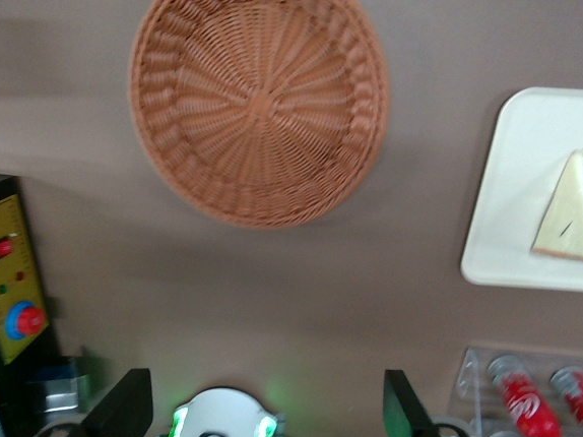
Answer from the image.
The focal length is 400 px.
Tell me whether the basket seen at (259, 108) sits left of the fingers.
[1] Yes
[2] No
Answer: [1]
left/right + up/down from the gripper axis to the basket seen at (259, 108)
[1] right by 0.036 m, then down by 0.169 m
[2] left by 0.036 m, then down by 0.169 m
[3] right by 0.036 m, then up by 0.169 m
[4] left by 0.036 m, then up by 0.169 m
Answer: [4]
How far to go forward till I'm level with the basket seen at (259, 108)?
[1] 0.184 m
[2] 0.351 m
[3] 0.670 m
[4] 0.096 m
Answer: [2]
